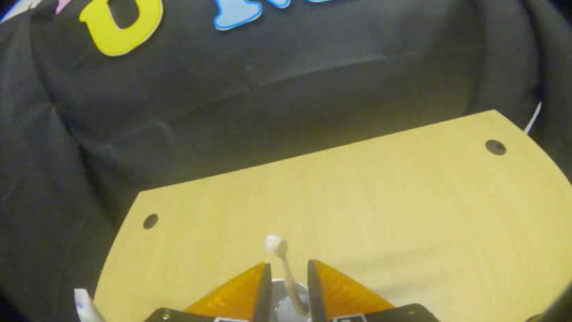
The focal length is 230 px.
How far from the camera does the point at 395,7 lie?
0.35 metres

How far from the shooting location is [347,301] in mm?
91

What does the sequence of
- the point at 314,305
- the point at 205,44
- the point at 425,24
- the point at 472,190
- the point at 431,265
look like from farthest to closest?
the point at 205,44, the point at 425,24, the point at 472,190, the point at 431,265, the point at 314,305

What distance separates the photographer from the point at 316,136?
0.56 metres

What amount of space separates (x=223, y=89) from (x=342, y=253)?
495 mm

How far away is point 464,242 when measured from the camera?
22.9 cm

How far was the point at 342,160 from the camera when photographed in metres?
0.47

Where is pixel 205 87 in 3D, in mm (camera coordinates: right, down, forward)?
(-212, -220, 532)

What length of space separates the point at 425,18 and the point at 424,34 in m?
0.05

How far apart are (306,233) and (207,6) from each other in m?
0.63

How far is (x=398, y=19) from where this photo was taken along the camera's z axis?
1.189 ft

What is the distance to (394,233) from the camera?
0.29 meters

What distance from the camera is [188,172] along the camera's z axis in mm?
693

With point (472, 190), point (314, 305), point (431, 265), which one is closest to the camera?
point (314, 305)

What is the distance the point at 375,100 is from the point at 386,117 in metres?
0.06

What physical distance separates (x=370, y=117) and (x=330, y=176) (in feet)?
0.69

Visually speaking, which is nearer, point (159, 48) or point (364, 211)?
point (364, 211)

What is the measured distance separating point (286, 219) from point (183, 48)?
1.785ft

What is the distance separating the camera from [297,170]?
48.4 centimetres

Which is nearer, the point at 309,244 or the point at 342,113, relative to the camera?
the point at 309,244

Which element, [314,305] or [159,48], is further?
[159,48]

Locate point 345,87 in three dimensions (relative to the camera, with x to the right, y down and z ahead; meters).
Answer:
(0.139, -0.195, 0.482)

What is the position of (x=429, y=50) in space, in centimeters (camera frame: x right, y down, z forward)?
(34.6, -30.1, 39.0)
